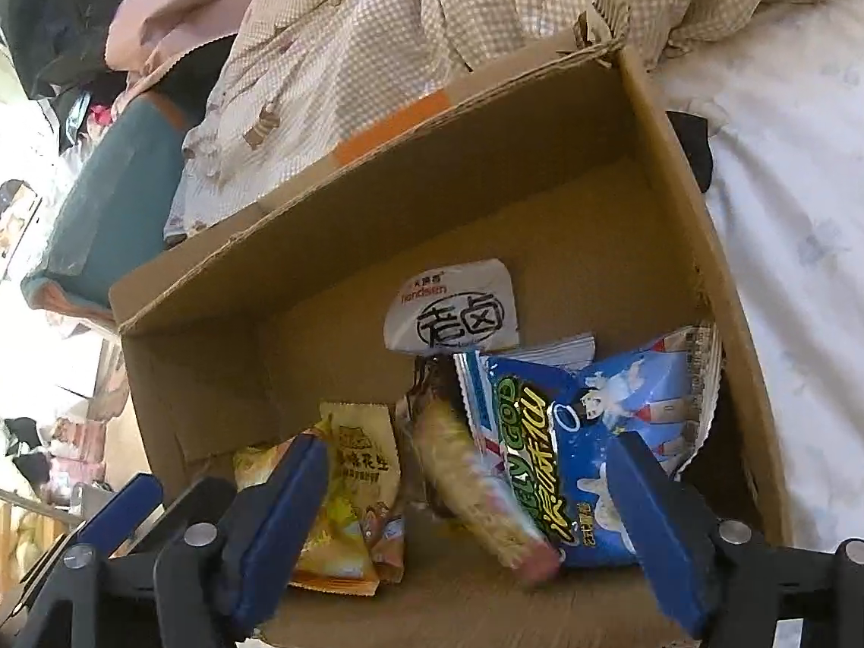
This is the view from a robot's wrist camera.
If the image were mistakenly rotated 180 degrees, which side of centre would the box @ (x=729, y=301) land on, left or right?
Left
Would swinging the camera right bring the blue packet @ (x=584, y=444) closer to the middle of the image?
Yes
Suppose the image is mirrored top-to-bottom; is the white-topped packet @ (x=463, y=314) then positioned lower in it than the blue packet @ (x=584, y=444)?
Yes
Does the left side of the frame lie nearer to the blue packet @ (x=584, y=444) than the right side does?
No
